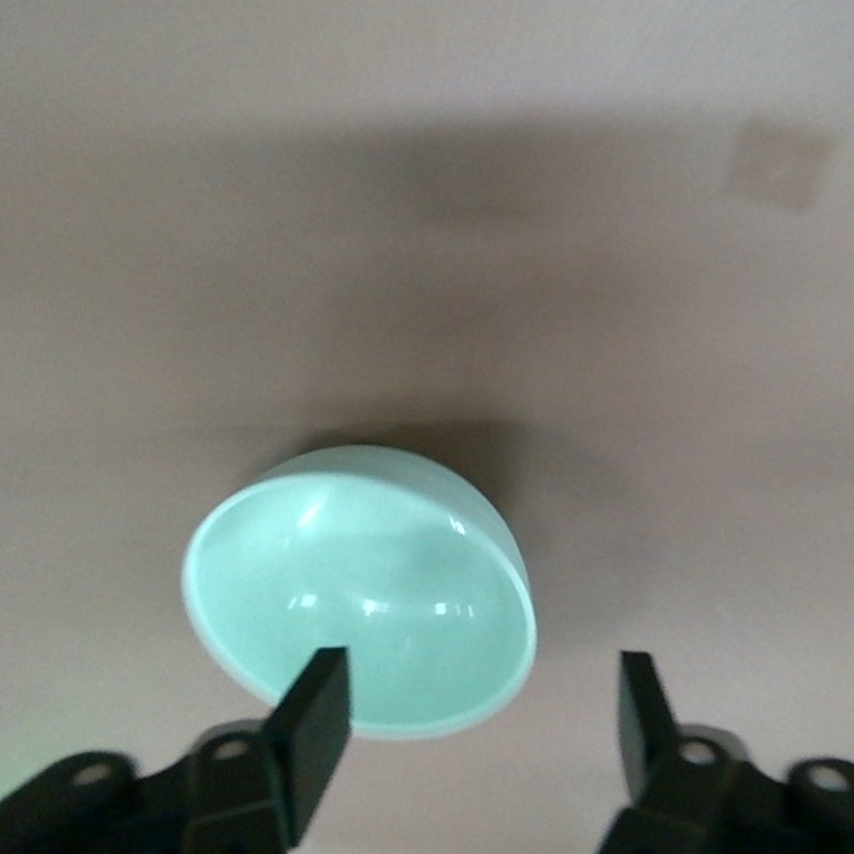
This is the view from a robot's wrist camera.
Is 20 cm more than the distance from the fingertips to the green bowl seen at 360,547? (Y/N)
Y
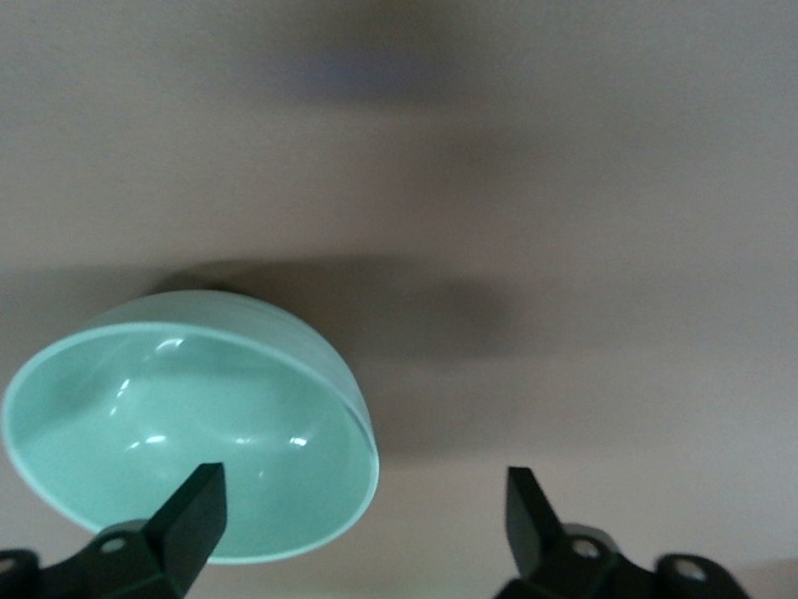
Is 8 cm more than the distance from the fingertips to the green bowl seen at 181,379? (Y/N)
N
